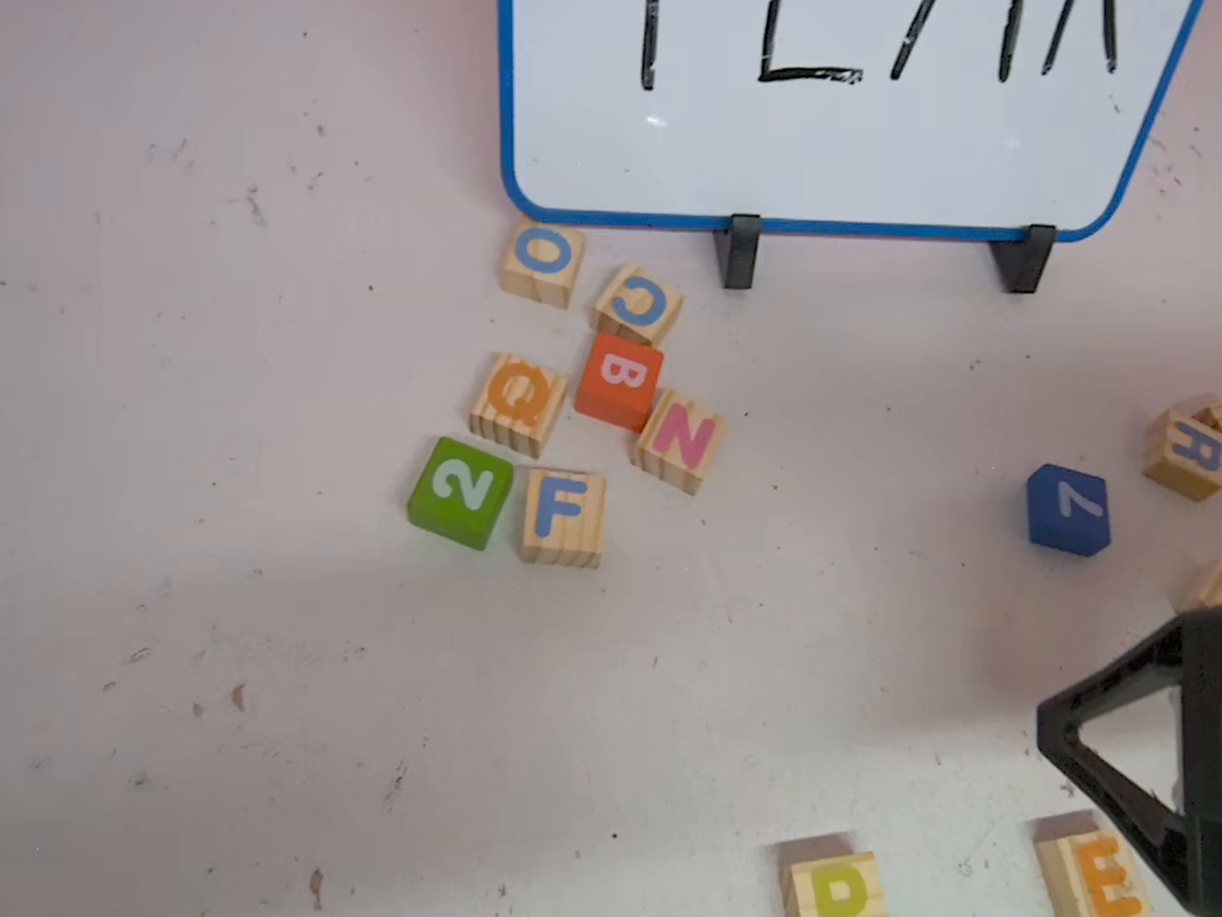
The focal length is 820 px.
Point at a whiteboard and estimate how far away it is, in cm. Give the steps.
Location: (669, 123)
Opposite edges: (502, 28), (1188, 28)
Size in the image = 1188 - 502 = 686 px
Actual size ≈ 29.6 cm
Distance = focal length · actual size / size in the image = 820 · 29.6 / 686 = 35.4 cm
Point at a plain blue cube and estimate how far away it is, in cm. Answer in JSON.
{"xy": [1068, 520], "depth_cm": 34.6}
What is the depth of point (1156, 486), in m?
0.383
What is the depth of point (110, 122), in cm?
35.6
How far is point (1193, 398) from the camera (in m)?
0.411
